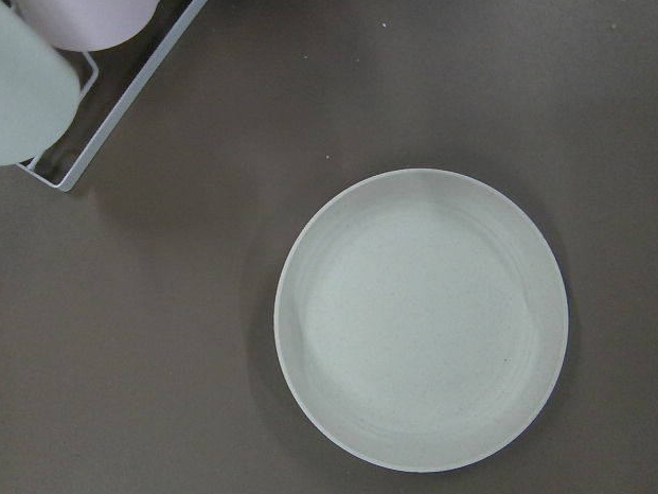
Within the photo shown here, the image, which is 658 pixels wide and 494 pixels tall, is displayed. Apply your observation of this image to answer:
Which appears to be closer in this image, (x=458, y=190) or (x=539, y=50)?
(x=458, y=190)

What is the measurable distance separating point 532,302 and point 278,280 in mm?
183

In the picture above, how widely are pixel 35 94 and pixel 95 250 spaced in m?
0.129

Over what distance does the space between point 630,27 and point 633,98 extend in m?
0.058

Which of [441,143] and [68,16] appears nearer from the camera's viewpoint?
[68,16]

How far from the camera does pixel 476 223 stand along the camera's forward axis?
356 mm

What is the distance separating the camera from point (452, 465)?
1.063 ft

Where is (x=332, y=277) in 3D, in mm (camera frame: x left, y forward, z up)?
(-2, 353, -22)

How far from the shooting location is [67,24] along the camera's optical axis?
0.847ft

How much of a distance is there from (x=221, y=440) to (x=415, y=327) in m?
0.156

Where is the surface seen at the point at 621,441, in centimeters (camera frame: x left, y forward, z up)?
(-21.1, 35.5, -14.1)

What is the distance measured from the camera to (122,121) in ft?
1.175

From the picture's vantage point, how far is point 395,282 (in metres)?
0.355

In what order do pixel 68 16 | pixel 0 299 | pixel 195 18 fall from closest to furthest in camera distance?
pixel 68 16
pixel 0 299
pixel 195 18

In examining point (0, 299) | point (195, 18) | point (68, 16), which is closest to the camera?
point (68, 16)

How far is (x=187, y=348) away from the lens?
1.129ft

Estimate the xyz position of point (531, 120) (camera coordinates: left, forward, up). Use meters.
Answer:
(-0.154, 0.377, 0.096)

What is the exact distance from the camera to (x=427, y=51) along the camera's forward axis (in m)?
0.377

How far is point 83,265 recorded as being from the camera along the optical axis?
0.345 meters

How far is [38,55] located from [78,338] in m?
0.188

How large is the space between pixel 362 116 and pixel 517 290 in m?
0.171

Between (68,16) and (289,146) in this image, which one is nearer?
(68,16)

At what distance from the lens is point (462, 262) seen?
1.179ft
